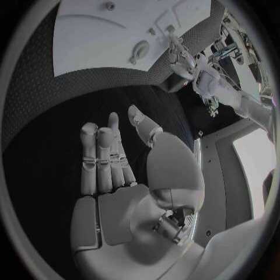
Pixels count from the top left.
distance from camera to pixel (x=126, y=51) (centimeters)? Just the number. 17.8
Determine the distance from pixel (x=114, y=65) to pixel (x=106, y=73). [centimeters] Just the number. 3.5
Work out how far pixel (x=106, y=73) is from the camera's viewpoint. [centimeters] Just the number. 21.5
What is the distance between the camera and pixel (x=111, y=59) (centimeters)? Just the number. 17.6
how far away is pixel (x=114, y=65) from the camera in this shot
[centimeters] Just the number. 20.5
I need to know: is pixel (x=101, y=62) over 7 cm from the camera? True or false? true
